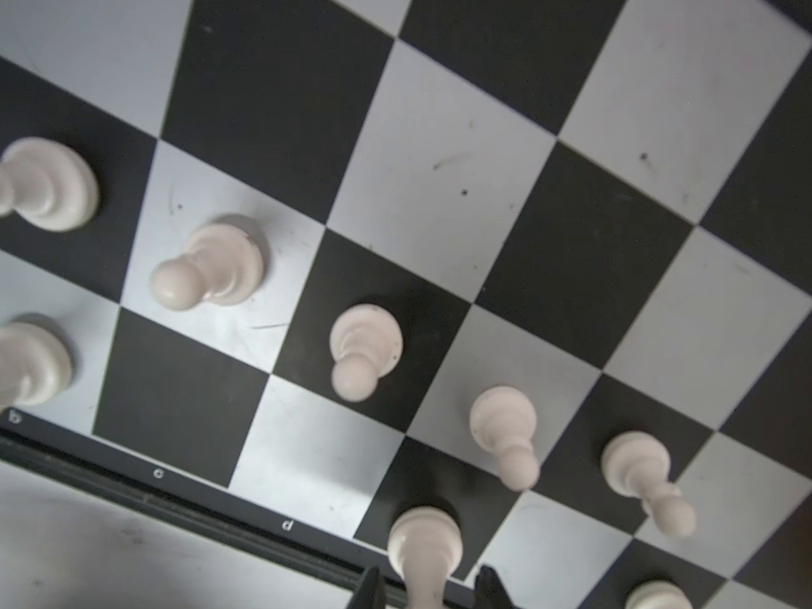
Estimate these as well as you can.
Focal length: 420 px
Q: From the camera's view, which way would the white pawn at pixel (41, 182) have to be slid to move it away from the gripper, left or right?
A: Left
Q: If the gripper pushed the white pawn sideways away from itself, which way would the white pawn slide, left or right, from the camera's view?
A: Left
